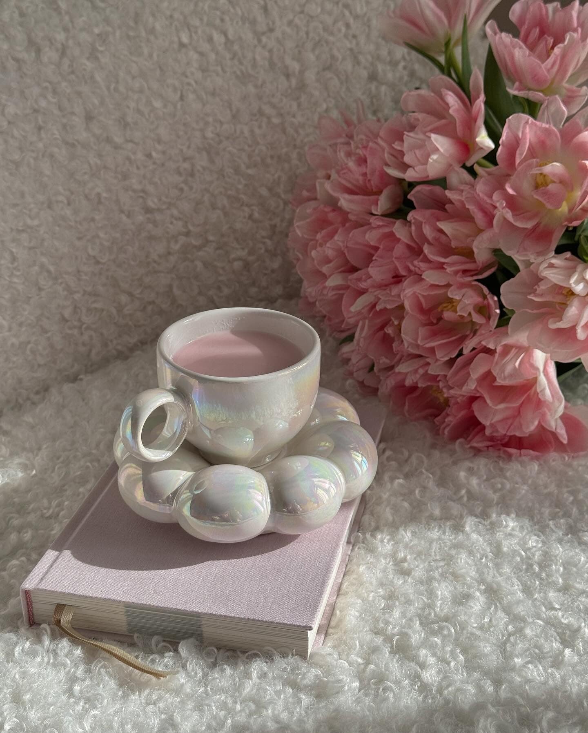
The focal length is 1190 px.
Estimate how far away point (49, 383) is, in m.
0.85
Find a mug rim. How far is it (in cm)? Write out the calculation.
Location: (240, 379)
Edge pixels: (157, 346), (319, 345)
Size in pixels = sqrt((319 - 157)^2 + (346 - 345)^2) = 162 px
Actual size: about 9.1 cm
Depth = focal length * actual size / size in pixels = 1190 * 9.1 / 162 = 66.8 cm
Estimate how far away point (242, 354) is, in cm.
68.4
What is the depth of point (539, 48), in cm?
70.1
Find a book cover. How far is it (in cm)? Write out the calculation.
Location: (188, 569)
Edge pixels: (24, 581), (344, 561)
Size in pixels = sqrt((344 - 24)^2 + (581 - 561)^2) = 321 px
Actual size: about 17.0 cm
Depth = focal length * actual size / size in pixels = 1190 * 17.0 / 321 = 63.0 cm
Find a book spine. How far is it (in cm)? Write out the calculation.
Location: (61, 540)
Edge pixels: (23, 618), (114, 462)
Size in pixels = sqrt((114 - 23)^2 + (618 - 462)^2) = 181 px
Actual size: about 9.9 cm
Depth = focal length * actual size / size in pixels = 1190 * 9.9 / 181 = 65.1 cm
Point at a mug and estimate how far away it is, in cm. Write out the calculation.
Location: (226, 399)
Edge pixels: (121, 437), (319, 356)
Size in pixels = sqrt((319 - 121)^2 + (437 - 356)^2) = 214 px
Actual size: about 11.8 cm
Depth = focal length * actual size / size in pixels = 1190 * 11.8 / 214 = 65.6 cm
